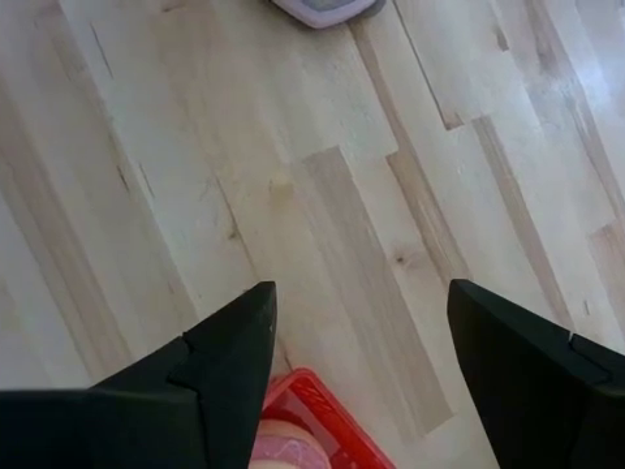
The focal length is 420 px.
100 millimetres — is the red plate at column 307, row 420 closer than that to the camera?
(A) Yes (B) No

B

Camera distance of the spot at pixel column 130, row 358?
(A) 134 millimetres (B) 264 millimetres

B

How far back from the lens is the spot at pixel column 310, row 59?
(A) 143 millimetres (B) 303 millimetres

B

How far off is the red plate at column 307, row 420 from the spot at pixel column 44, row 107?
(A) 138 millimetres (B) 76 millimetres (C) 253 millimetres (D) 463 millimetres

C

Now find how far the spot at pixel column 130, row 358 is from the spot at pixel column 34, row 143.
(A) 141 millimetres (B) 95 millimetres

A

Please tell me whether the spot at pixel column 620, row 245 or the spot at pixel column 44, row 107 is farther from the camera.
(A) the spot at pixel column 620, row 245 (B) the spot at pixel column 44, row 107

A

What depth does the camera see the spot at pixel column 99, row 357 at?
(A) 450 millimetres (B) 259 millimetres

B

